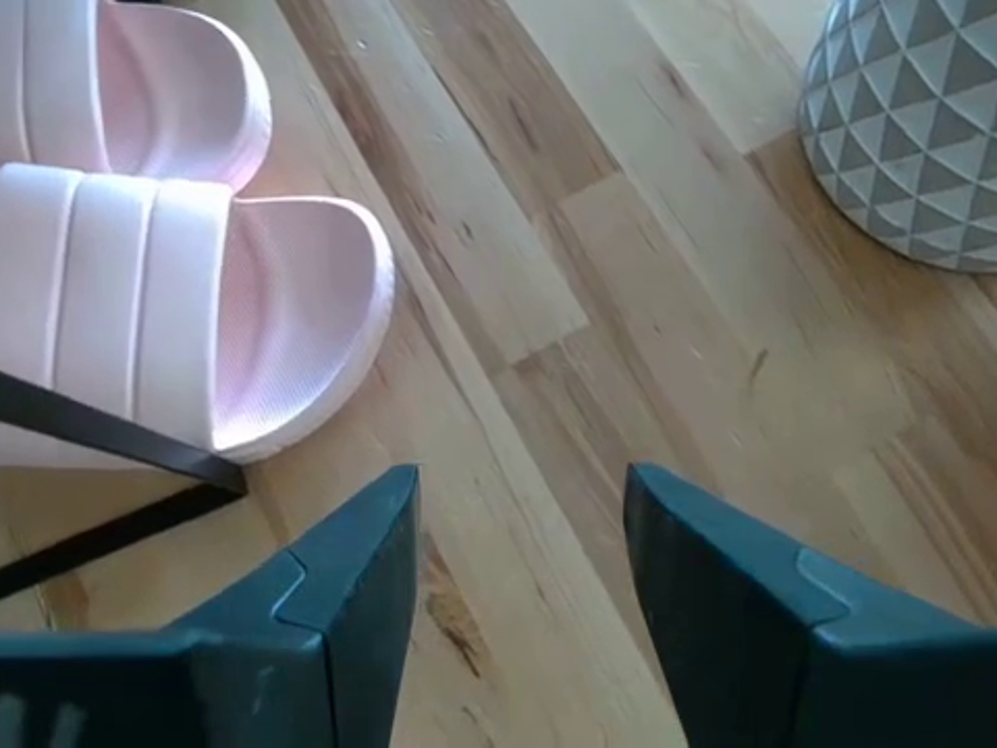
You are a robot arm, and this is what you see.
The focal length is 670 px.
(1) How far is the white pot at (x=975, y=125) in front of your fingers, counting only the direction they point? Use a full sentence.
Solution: Measured along the approach axis, the fingertips are short of the white pot at (x=975, y=125) by 4.2 in.
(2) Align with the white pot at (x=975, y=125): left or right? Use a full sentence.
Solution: To grasp the white pot at (x=975, y=125), the jaws have to slide right.
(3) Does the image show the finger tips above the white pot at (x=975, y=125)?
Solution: No.
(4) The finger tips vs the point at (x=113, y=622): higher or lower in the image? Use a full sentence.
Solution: The finger tips are higher in the image.
